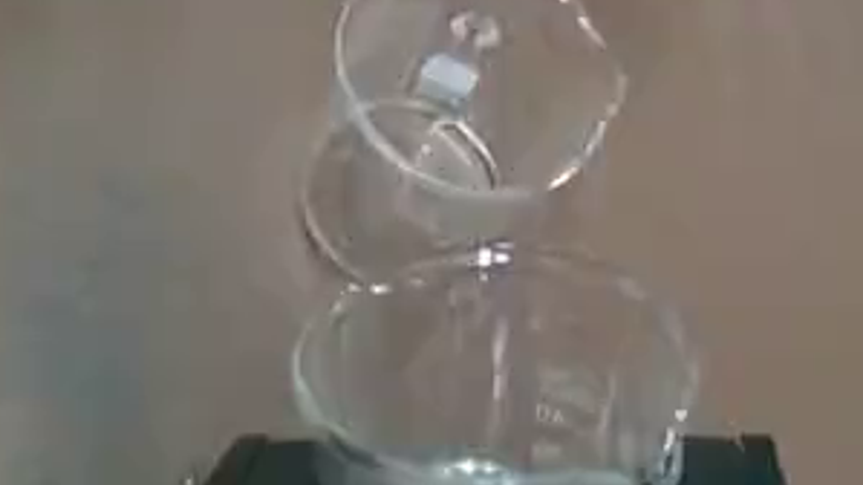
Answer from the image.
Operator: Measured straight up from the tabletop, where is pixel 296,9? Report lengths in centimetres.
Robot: It's 0.0 cm up.
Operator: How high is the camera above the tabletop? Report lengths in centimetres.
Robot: The camera is at 35.1 cm.
